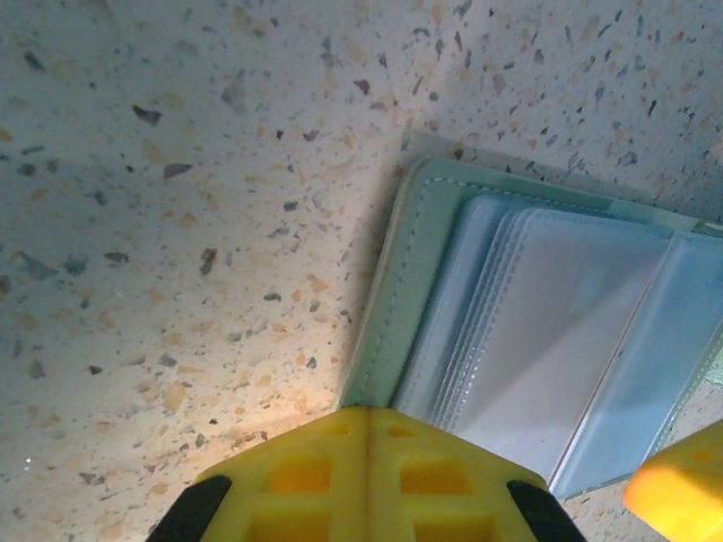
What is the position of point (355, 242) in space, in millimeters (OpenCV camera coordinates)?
(-1, -5, 78)

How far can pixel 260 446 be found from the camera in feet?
0.24

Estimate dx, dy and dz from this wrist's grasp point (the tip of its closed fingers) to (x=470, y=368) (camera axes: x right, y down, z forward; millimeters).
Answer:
(22, -13, 2)

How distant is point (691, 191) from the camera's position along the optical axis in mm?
124

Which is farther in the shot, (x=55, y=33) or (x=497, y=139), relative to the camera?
(x=497, y=139)

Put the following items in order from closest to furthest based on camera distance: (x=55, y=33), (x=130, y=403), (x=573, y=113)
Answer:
(x=55, y=33)
(x=130, y=403)
(x=573, y=113)

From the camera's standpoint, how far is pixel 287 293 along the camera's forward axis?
76 millimetres

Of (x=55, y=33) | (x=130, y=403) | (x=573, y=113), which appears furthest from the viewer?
(x=573, y=113)

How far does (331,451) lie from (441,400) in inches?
1.29

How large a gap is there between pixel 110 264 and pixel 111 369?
0.02 metres

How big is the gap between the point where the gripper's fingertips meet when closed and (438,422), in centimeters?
1.7

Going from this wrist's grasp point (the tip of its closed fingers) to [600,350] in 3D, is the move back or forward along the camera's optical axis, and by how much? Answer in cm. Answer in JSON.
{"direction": "forward", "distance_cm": 2.5}

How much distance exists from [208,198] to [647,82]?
98 mm

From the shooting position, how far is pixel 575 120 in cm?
9.1

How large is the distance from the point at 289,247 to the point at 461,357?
4.4 cm

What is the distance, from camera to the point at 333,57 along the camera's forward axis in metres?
0.06

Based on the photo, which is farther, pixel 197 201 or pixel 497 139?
pixel 497 139

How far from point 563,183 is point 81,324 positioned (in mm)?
96

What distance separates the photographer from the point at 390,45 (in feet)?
0.22

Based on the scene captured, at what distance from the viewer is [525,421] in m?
0.11

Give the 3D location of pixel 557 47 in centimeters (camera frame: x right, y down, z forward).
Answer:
(3.7, -4.2, 8.2)

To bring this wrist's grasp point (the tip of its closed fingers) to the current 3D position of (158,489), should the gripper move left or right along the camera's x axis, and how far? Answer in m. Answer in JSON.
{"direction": "left", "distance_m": 0.038}

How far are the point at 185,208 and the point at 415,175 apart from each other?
0.122 feet

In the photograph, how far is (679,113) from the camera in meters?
0.11

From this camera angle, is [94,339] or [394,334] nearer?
[94,339]

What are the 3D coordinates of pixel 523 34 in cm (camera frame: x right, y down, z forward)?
(2.9, -4.2, 7.7)

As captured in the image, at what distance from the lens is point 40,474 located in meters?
0.07
